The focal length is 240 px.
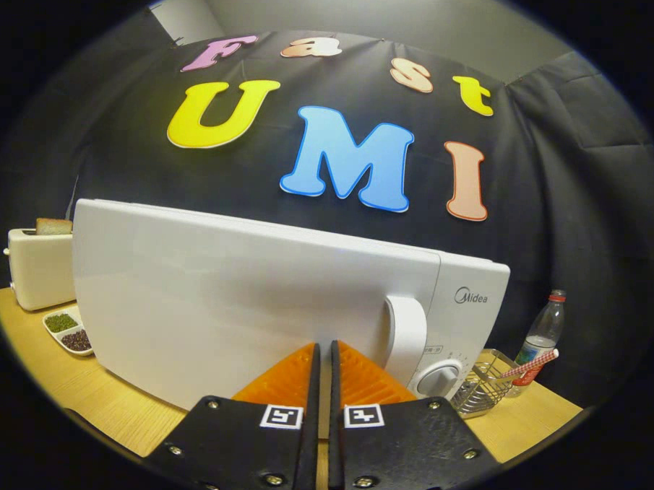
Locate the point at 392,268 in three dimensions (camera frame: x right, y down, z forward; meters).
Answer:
(0.038, 0.015, 0.131)

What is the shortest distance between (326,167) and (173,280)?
50.6 centimetres

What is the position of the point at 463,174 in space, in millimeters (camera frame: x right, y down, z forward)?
(412, -248, 603)

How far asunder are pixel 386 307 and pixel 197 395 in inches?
6.59

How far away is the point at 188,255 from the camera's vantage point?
125mm

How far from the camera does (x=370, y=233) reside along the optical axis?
55.9 cm

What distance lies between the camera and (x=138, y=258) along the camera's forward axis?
122 millimetres

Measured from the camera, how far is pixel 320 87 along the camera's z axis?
57.7 cm

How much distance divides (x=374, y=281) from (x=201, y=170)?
23.25 inches

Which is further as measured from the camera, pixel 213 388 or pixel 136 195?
pixel 136 195

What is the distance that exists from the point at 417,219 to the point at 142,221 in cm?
57.9

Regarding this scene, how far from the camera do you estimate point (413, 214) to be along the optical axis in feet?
1.886

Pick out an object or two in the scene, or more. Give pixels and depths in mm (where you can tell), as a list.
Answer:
- microwave door [237, 304]: 128 mm
- curved door handle [407, 333]: 113 mm
- tabletop [100, 402]

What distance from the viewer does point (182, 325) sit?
126mm

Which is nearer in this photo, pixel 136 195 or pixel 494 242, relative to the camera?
pixel 136 195

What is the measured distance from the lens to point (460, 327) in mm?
136

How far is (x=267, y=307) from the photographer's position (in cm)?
12.9

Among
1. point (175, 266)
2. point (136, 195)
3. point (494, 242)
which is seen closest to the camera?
point (175, 266)
